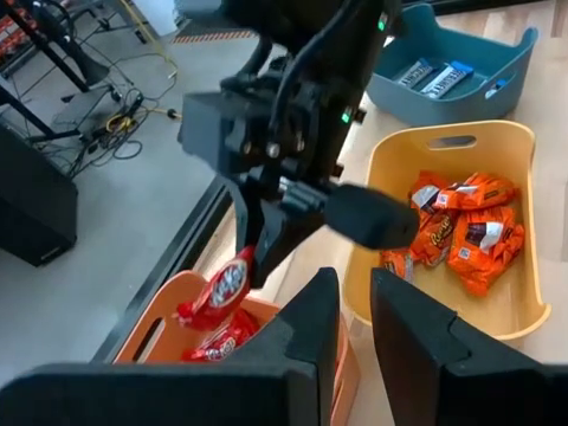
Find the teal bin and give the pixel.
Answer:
[505,59]

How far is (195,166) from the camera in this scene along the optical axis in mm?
2217

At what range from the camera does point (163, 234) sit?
1.95 meters

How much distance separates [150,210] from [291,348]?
218.8 centimetres

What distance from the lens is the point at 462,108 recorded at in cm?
37.6

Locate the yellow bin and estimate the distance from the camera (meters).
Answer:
(528, 237), 0.294 meters

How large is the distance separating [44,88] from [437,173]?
4.34 meters

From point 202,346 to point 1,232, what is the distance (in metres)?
2.09

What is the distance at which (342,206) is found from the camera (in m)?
0.21

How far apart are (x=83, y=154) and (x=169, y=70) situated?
1.00m

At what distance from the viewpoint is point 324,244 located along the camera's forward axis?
431 millimetres

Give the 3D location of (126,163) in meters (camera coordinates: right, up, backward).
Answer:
(-1.011, 0.317, -2.574)

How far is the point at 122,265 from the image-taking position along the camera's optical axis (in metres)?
1.94

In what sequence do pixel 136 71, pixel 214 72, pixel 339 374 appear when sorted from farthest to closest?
pixel 136 71 → pixel 214 72 → pixel 339 374

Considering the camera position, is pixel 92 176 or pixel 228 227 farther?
pixel 92 176

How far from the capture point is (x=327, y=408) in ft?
0.25

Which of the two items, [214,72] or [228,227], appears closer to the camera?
[228,227]

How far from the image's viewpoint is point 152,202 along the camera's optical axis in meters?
2.18

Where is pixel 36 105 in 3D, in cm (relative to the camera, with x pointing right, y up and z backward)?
(-219.5, 95.3, -361.2)
